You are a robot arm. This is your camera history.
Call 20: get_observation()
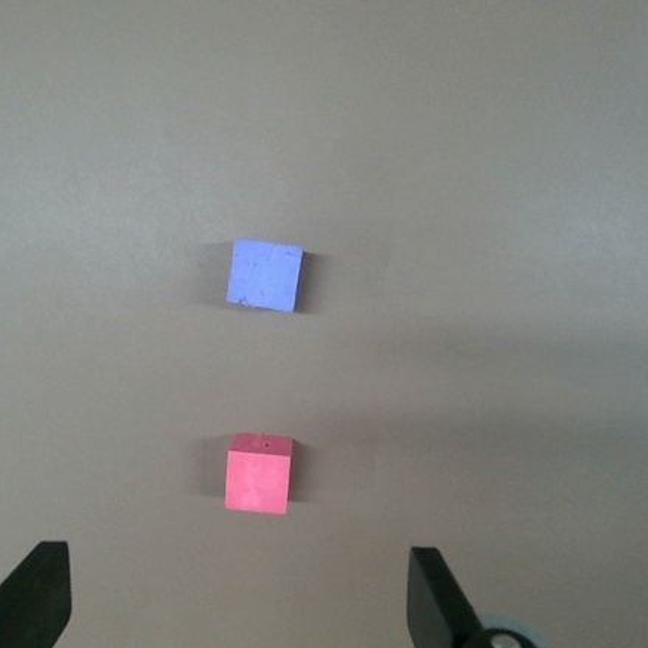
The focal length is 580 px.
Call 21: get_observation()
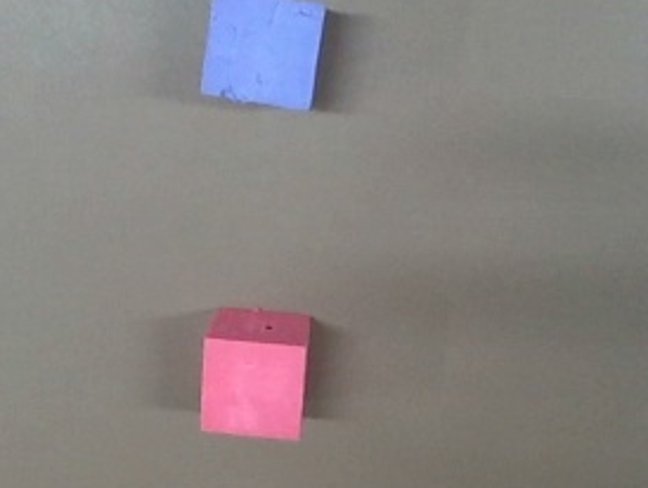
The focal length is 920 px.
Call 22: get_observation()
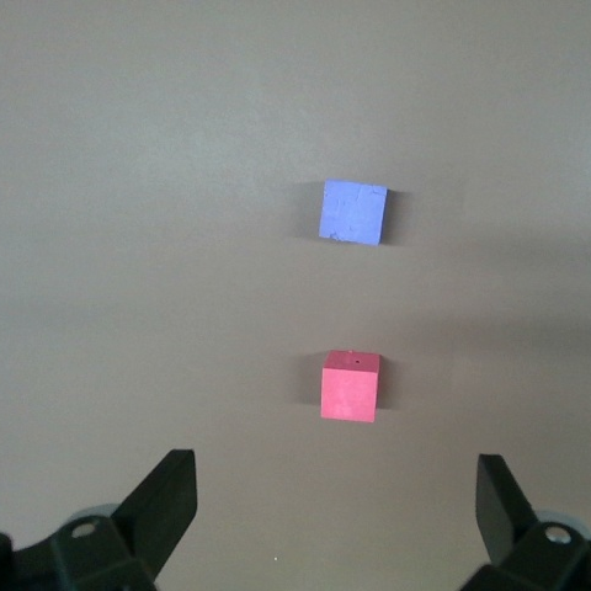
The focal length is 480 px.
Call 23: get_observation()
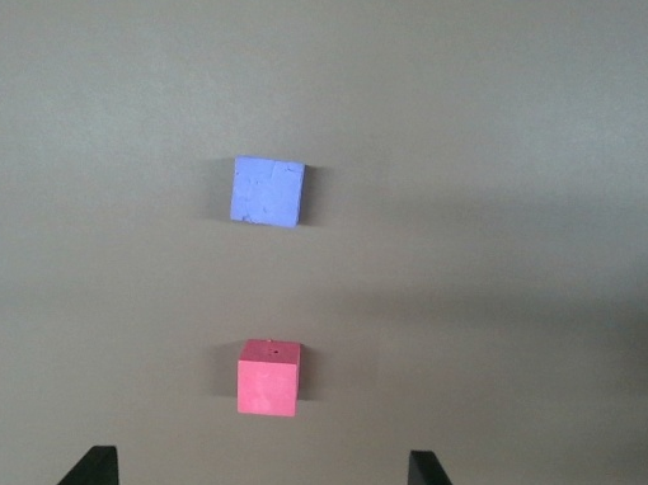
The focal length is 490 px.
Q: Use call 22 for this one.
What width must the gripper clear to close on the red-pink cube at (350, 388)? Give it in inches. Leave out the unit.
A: 2.4
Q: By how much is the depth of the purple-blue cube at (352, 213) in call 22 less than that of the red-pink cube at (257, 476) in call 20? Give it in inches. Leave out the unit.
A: 2.8
